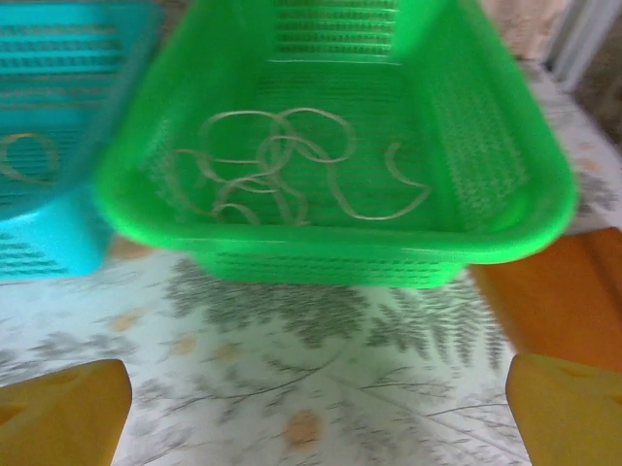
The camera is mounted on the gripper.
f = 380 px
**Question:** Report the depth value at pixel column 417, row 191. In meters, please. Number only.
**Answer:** 0.322

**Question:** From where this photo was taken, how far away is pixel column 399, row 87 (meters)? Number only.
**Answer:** 0.427

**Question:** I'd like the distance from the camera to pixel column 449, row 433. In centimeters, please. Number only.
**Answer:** 21.4

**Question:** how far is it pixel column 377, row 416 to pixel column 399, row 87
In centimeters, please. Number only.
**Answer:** 34.6

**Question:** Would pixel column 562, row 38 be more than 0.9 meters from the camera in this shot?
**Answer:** no

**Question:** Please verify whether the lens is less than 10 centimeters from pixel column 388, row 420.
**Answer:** no

